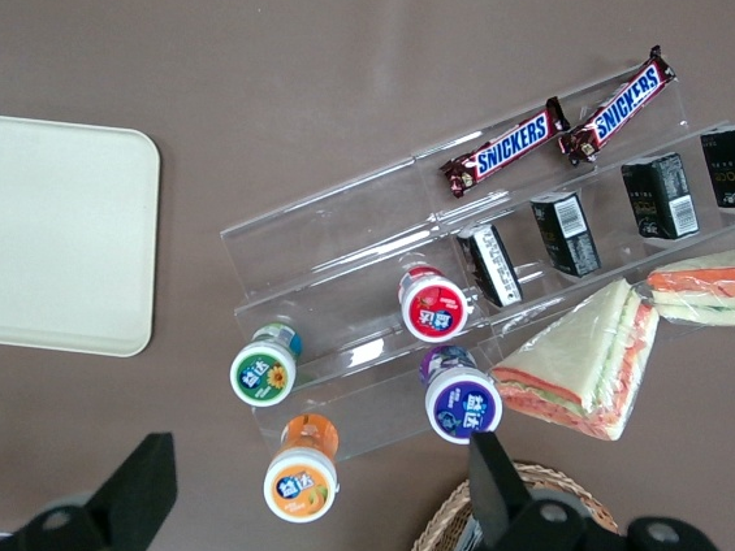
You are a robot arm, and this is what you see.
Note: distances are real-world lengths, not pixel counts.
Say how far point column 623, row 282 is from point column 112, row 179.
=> 54.2 cm
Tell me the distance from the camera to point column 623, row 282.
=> 43.9 cm
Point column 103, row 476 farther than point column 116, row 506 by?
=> 51.8 cm
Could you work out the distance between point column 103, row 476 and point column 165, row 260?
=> 29.0 cm
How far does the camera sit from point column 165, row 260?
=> 58.1 cm
